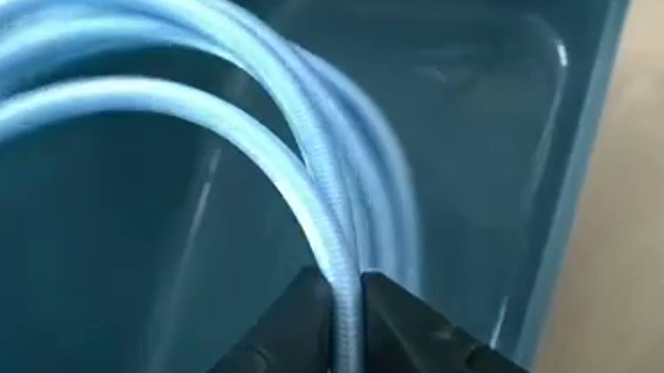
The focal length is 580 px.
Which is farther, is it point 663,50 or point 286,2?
point 286,2

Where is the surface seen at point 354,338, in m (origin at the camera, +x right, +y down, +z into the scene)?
(0.004, 0.025, 0.095)

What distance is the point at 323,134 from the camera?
0.341ft

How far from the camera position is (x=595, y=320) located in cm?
15.4

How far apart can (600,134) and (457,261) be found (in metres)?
0.052

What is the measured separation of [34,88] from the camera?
0.127m

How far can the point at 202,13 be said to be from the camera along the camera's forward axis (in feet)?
0.354

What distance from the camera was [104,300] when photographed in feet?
0.634

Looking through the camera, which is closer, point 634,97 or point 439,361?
point 439,361

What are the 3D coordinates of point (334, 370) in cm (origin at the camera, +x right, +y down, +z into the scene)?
(0.0, 3.0, 9.4)

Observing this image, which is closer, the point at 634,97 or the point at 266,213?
the point at 634,97

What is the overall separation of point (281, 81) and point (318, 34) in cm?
10.2

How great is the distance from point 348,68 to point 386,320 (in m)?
0.124

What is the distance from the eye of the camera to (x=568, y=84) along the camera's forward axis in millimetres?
165

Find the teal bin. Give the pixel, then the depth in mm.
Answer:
[464, 65], 178 mm

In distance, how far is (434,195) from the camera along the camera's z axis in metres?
0.173

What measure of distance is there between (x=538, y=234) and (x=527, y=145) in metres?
0.025

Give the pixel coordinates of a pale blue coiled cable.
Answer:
(161, 82)

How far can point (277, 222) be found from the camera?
0.194 metres
